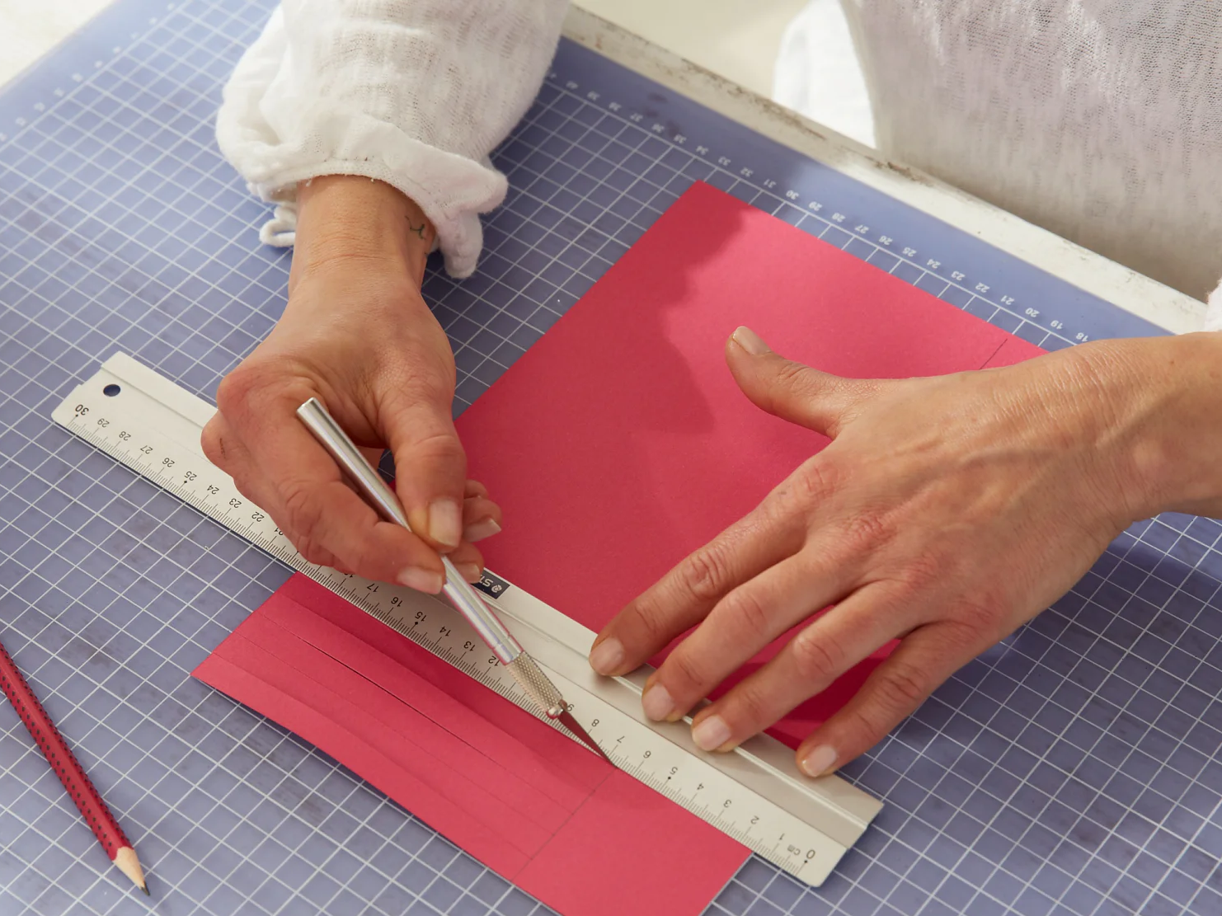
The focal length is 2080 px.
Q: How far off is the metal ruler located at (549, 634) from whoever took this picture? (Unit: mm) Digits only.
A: 694
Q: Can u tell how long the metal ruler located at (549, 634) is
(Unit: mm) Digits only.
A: 296
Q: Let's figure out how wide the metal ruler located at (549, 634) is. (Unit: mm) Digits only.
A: 32
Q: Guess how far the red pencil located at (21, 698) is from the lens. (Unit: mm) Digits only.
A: 680
